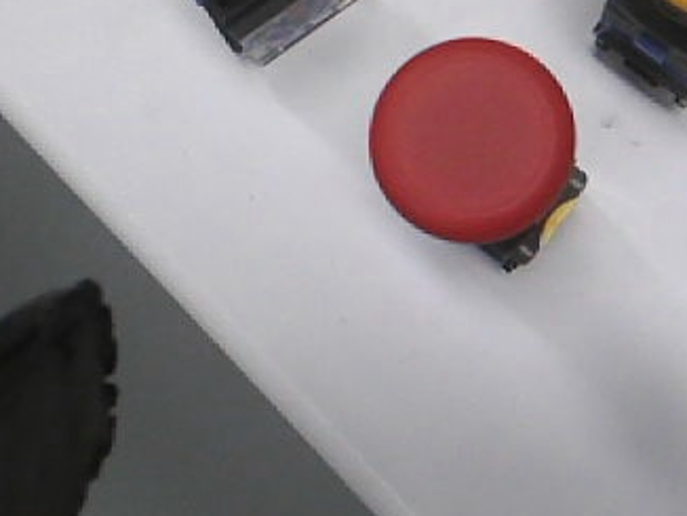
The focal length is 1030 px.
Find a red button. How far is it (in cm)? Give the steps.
Pixel: (475, 125)
Edges: (427, 231), (518, 50)
Size in the image = √((518 − 427)² + (231 − 50)²) = 203 px
Actual size ≈ 3.7 cm
Distance = focal length × actual size / size in the image = 1030 × 3.7 / 203 = 18.8 cm
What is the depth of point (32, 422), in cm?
8.8
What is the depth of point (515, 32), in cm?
26.8
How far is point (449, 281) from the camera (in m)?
0.25
